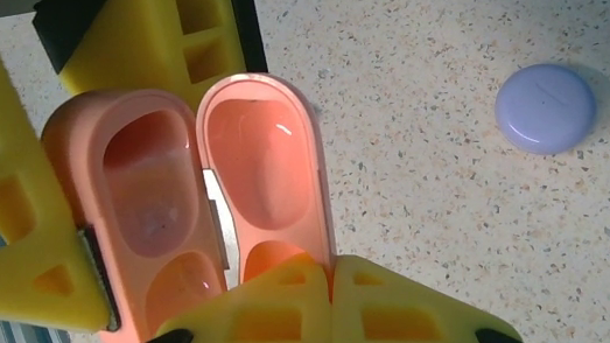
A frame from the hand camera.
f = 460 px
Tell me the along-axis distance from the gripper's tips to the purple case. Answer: 14.5 cm
